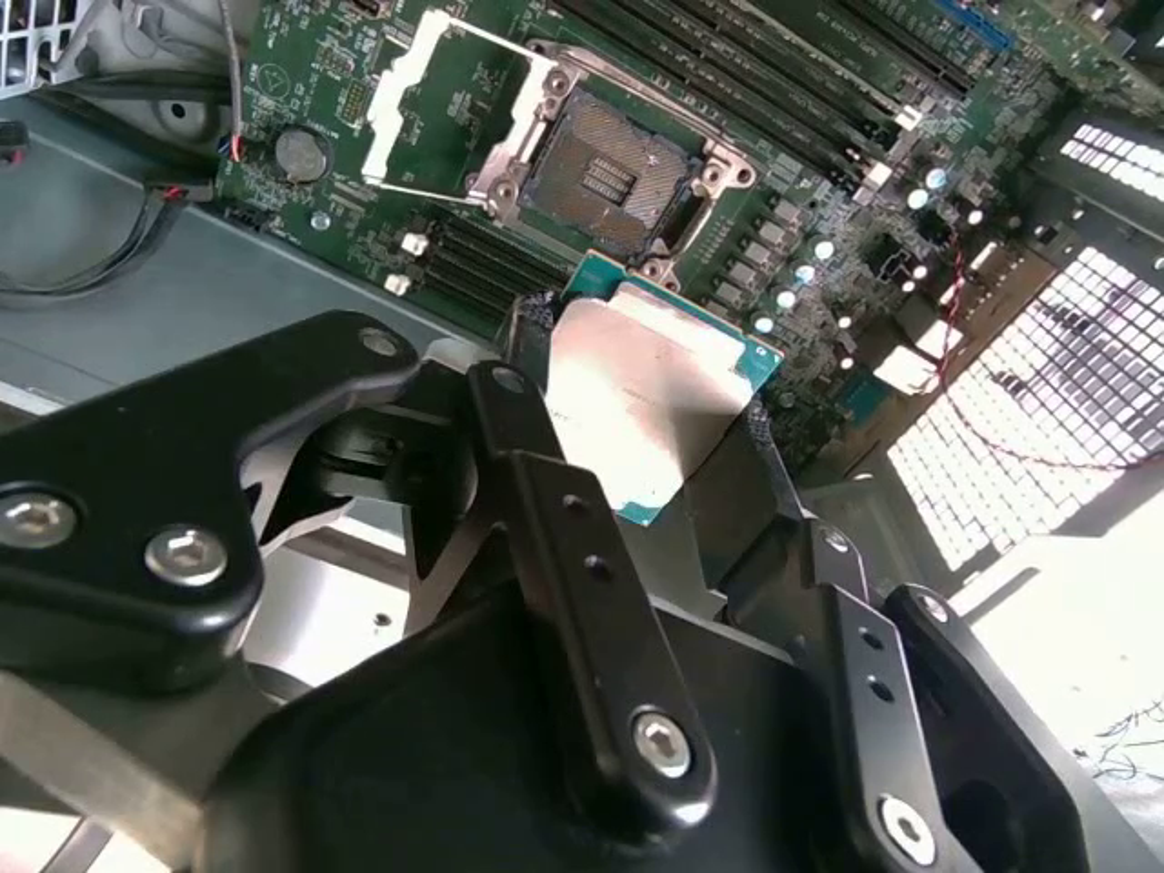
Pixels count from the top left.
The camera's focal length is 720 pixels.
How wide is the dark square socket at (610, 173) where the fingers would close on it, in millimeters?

56 millimeters

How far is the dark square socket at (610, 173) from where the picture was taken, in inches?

11.4 inches

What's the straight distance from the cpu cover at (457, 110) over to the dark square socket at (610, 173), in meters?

0.065 meters

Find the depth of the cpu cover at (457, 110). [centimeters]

28.0 centimeters

